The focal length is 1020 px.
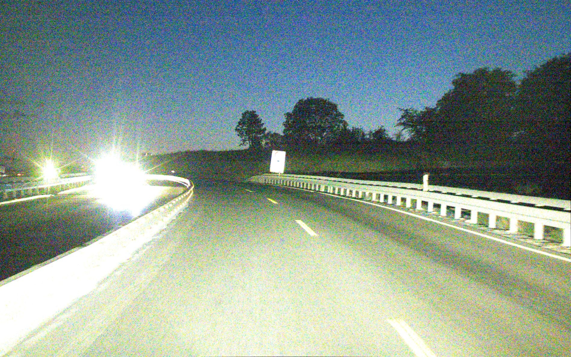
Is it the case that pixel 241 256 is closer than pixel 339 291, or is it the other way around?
pixel 339 291

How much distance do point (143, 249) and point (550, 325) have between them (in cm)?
866

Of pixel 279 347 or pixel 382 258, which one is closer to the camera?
pixel 279 347

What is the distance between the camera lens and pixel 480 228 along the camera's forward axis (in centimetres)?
2529

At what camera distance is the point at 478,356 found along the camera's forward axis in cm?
829

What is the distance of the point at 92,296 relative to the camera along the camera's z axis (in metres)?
11.5

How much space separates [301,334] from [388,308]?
1959 millimetres

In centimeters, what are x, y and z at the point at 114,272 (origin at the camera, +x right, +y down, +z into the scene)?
(-222, 127, 1340)

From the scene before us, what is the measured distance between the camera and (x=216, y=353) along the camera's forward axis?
818cm

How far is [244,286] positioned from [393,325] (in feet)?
10.5

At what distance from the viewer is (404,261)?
1651 centimetres

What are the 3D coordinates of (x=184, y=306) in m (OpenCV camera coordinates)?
(-1.05, 1.40, 10.89)

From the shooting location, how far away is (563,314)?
10.7 m

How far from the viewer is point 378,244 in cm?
1980

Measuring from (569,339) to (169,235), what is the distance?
1323 centimetres

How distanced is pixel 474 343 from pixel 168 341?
2653 mm

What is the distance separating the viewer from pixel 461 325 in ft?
32.3

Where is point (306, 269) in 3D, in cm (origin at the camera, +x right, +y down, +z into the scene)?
(33, 137, 1478)

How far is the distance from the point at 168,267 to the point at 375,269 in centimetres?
305

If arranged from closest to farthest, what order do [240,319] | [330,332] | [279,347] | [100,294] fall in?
[279,347] → [330,332] → [240,319] → [100,294]

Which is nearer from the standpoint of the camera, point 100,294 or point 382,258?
point 100,294

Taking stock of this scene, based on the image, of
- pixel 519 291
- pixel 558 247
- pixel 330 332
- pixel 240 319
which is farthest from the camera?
pixel 558 247

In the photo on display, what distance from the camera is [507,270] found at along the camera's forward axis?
15114 millimetres
